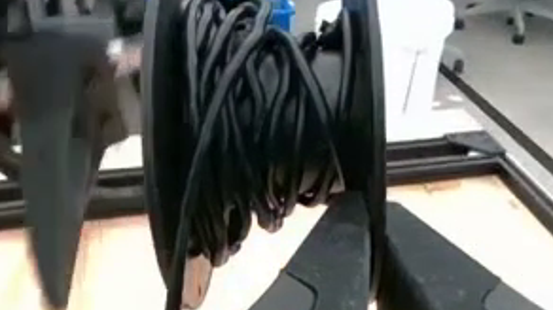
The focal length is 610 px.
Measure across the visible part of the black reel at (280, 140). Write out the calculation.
Physical size ≈ 4.0 cm
Endpoints: (144, 144), (383, 138)
Size in the image = sqrt((383 - 144)^2 + (144 - 138)^2) = 239 px
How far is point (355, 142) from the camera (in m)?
0.111
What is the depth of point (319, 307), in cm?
6.6
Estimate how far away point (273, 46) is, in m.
0.117
